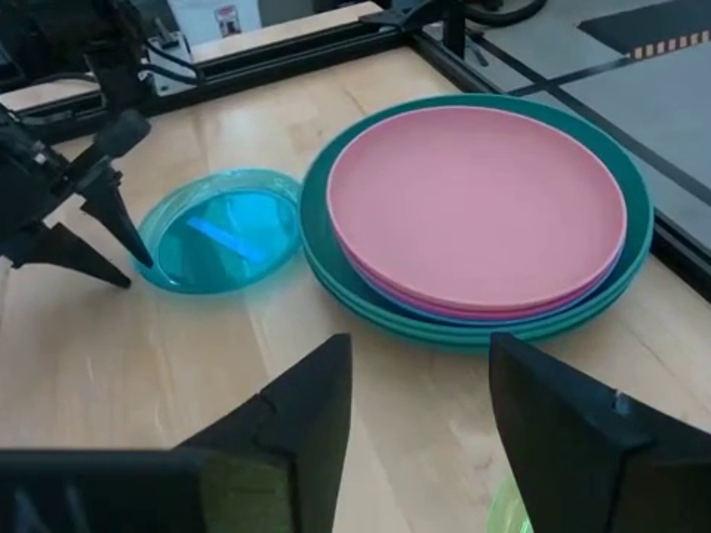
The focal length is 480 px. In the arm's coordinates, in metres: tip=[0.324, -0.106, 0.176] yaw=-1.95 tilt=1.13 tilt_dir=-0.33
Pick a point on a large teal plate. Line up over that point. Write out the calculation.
Large teal plate: pixel (338, 279)
Going straight down, the gripper lands: below the picture
Gap right in the picture ≈ -0.049 m
Gap up in the picture ≈ 0.154 m
Picture right, in the arm's axes = (cos(yaw), sin(yaw)) = (cos(-1.95), sin(-1.95)) = (-0.370, -0.929)
Picture up, in the arm's axes = (-sin(yaw), cos(yaw)) = (0.929, -0.370)
Move = gap right × picture right + gap up × picture up = -0.049 × (-0.370, -0.929) + 0.154 × (0.929, -0.370) = (0.161, -0.011) m
New position = tip + move = (0.324, -0.106) + (0.161, -0.011) = (0.485, -0.117) m
Distance to move = √(0.161² + (-0.011)²) = 0.161 m
Lined up before the move (within 0.02 m)? 0.161 ≥ 0.02, so no
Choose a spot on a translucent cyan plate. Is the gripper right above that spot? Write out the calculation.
Translucent cyan plate: pixel (219, 231)
Going straight down, the gripper lands: below the picture
Gap right in the picture ≈ -0.167 m
Gap up in the picture ≈ 0.257 m
Picture right, in the arm's axes = (cos(yaw), sin(yaw)) = (cos(-1.95), sin(-1.95)) = (-0.370, -0.929)
Picture up, in the arm's axes = (-sin(yaw), cos(yaw)) = (0.929, -0.370)
Move = gap right × picture right + gap up × picture up = -0.167 × (-0.370, -0.929) + 0.257 × (0.929, -0.370) = (0.301, 0.060) m
New position = tip + move = (0.324, -0.106) + (0.301, 0.060) = (0.625, -0.046) m
Distance to move = √(0.301² + 0.060²) = 0.307 m
Lined up (within 0.02 m)? 0.307 ≥ 0.02, so no
